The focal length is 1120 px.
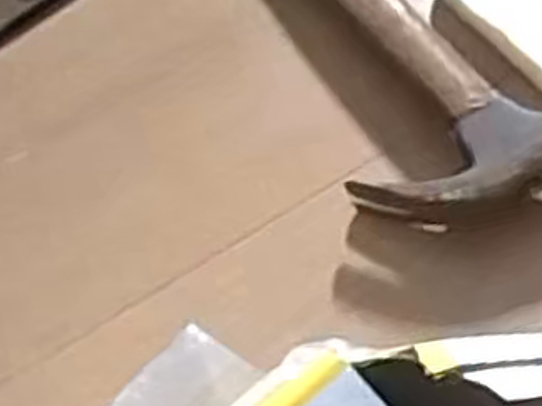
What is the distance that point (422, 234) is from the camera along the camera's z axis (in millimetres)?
555

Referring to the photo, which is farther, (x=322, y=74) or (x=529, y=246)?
(x=322, y=74)

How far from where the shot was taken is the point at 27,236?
1.966 feet

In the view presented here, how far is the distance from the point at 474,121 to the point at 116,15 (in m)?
0.23

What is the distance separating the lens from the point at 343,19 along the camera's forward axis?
615 millimetres

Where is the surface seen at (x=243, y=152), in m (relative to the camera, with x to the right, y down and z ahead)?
(-0.015, -0.027, 0.607)

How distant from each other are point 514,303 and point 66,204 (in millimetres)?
238

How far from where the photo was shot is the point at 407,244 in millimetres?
554

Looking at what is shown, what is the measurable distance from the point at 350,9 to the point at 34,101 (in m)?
0.18

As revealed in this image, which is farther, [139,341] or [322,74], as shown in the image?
[322,74]

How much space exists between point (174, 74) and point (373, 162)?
131mm

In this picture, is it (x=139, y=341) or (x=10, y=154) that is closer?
(x=139, y=341)

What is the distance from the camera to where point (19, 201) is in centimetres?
61.0

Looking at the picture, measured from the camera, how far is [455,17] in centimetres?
61.9

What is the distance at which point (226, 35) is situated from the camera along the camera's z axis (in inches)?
25.21

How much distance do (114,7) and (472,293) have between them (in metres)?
0.27

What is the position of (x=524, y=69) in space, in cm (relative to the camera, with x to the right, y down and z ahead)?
(13.4, -7.1, 58.5)

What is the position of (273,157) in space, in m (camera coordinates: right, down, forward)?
(0.001, -0.024, 0.604)

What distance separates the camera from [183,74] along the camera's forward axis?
63.9 centimetres

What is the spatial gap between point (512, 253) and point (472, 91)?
0.08 meters

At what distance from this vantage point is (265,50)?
63.5cm
